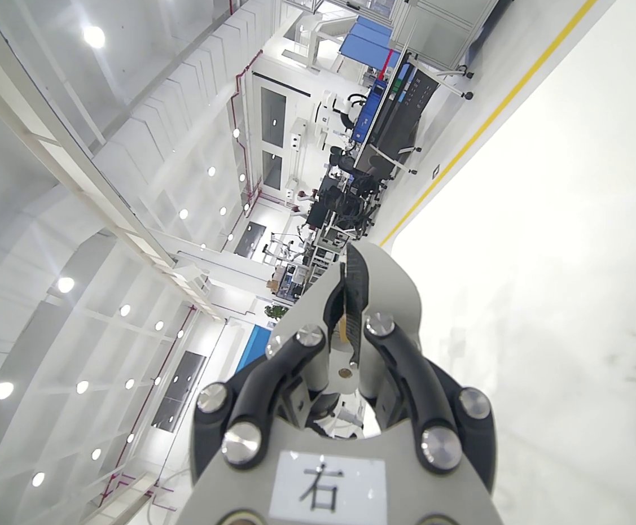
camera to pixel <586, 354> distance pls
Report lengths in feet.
It's roughly 0.6 ft from the lens.
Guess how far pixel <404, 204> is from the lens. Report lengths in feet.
The depth is 10.9 ft.
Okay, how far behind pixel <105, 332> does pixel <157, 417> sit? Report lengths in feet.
That's about 4.7 ft.
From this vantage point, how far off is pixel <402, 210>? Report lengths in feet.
About 10.9 ft from the camera.
